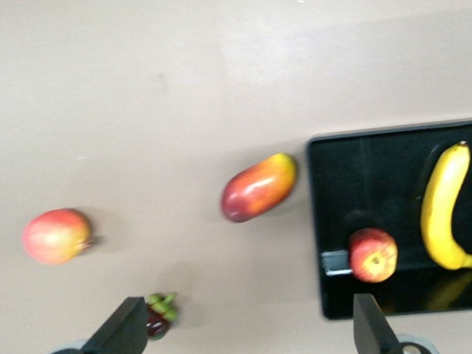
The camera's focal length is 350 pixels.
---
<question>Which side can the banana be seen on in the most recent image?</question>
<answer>Right.</answer>
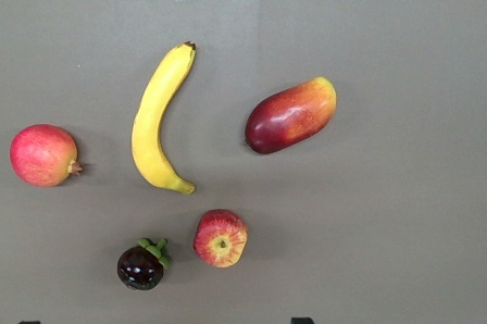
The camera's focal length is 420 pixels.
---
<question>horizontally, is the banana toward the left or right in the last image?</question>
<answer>Left.</answer>
